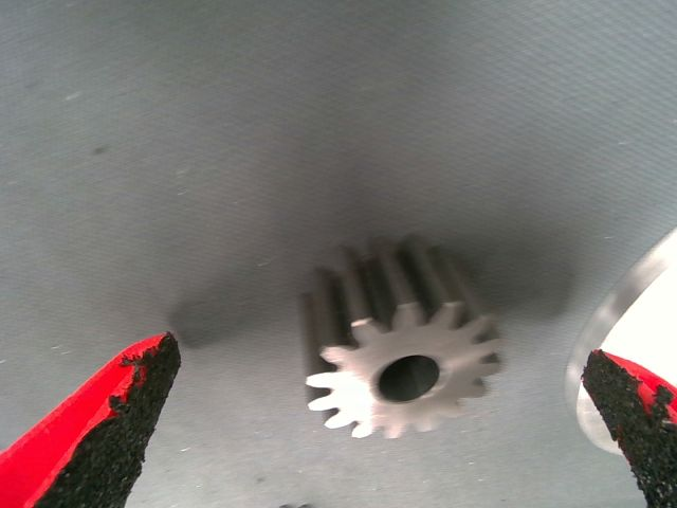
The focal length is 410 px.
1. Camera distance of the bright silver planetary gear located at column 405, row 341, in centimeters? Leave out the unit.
7.9
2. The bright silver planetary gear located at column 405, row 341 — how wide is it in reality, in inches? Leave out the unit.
1.6
